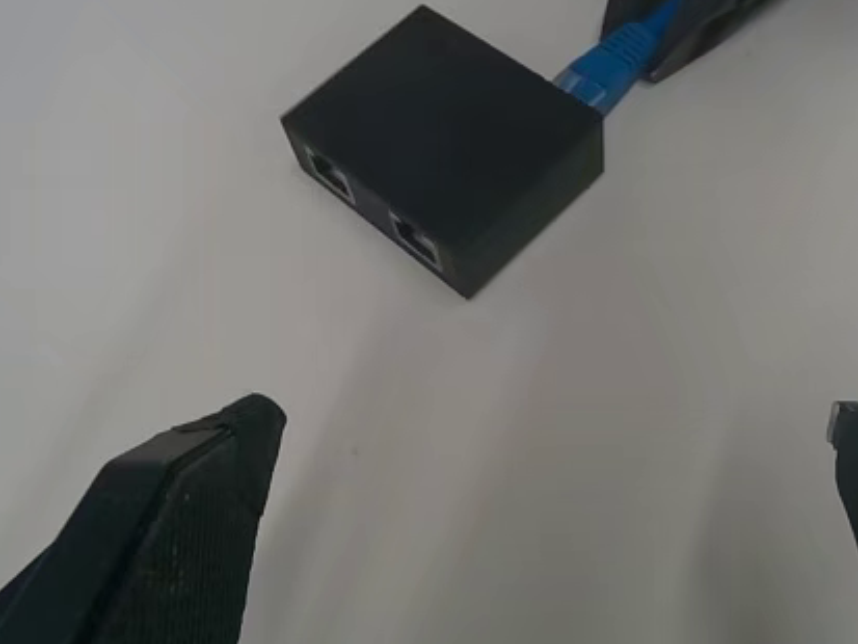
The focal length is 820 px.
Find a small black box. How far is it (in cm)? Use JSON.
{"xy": [445, 142], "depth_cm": 17.3}
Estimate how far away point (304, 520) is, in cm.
15.8
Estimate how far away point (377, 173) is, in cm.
17.2
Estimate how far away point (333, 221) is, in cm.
19.0
